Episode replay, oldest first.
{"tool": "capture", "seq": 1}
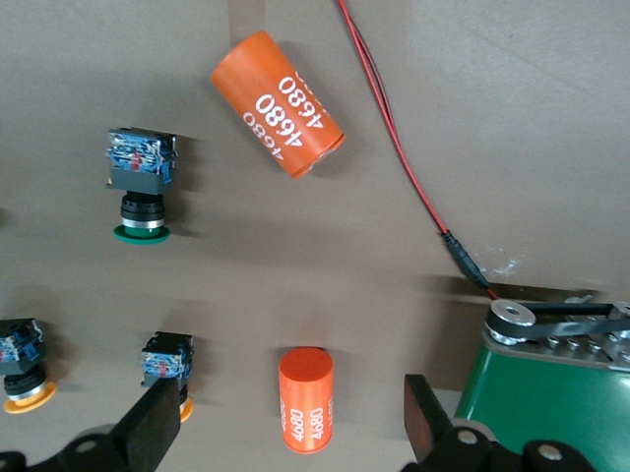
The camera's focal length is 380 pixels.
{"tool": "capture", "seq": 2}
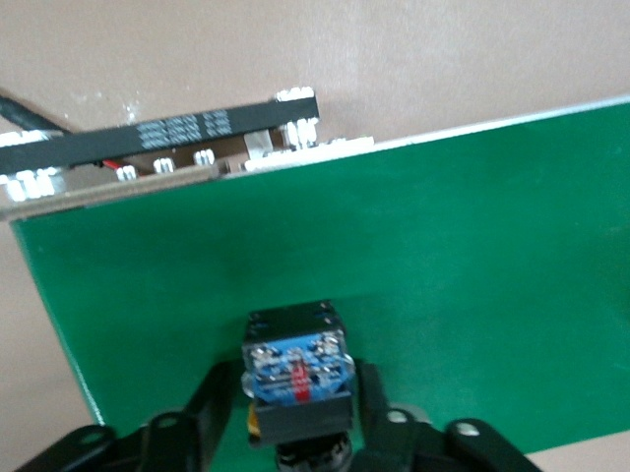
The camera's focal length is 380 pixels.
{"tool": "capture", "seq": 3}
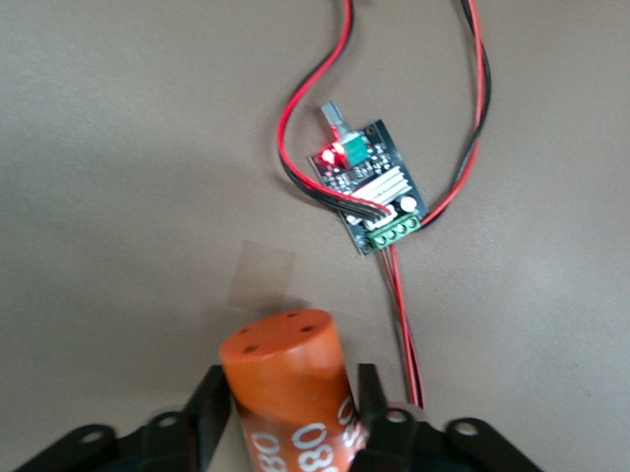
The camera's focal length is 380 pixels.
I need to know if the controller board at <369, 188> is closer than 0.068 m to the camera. no
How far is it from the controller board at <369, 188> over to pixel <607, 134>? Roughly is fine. ~0.13 m
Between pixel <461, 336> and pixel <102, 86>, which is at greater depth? pixel <461, 336>
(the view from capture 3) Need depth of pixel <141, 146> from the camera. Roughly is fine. About 0.15 m from the camera.
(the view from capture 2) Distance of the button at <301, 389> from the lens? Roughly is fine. Around 0.12 m.
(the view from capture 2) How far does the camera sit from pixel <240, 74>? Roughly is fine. 0.19 m.
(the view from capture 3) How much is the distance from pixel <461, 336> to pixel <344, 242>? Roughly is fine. 0.07 m or so.
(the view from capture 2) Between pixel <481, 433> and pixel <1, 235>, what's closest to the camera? The closer one is pixel <481, 433>.
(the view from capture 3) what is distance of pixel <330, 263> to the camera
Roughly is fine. About 0.17 m.
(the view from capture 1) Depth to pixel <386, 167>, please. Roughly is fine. Its depth is about 0.27 m.
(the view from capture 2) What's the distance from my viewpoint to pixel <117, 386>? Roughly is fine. About 0.15 m from the camera.
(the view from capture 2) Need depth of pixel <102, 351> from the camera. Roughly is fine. I'd say 0.15 m.
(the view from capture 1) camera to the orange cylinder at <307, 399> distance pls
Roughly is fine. It's 0.31 m away.
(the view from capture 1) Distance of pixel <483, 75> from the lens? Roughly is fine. It's about 0.25 m away.
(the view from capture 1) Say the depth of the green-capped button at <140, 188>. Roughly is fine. Depth: 0.26 m.
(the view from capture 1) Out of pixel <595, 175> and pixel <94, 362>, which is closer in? Pixel <595, 175>, by the look of it.
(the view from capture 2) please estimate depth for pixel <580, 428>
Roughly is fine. Roughly 0.17 m.
